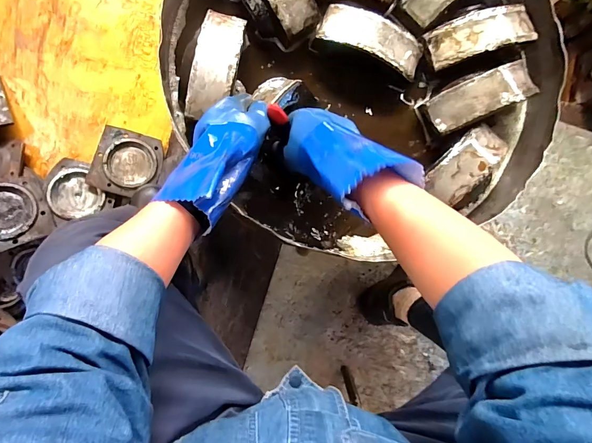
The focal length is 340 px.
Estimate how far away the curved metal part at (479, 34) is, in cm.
51.6
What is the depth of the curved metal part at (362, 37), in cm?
51.1
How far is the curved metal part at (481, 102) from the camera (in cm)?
51.3
